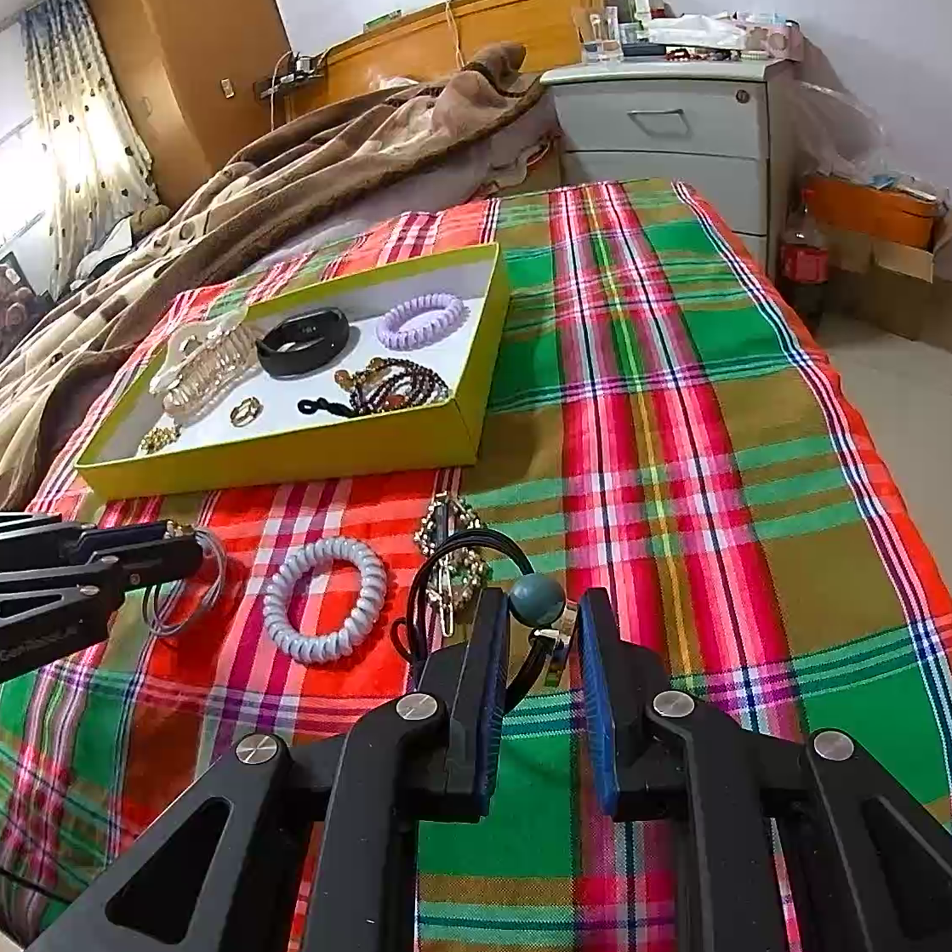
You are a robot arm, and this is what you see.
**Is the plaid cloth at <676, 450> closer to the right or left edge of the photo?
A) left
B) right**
B) right

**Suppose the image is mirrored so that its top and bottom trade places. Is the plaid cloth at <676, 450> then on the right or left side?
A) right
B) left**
A) right

